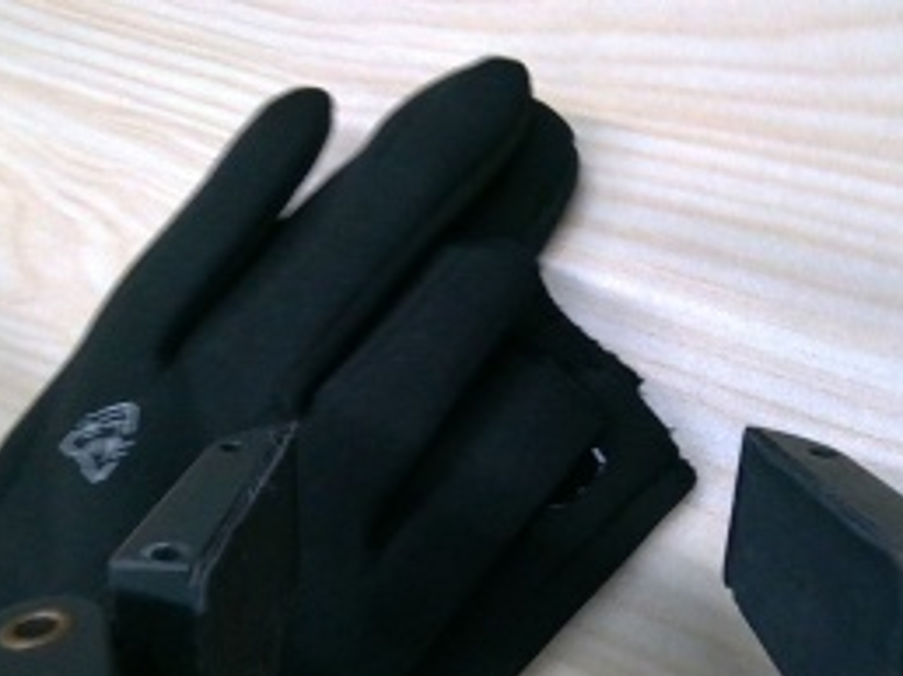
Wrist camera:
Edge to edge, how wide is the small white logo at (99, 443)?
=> Roughly 15 millimetres.
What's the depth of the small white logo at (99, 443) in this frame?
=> Roughly 145 millimetres.
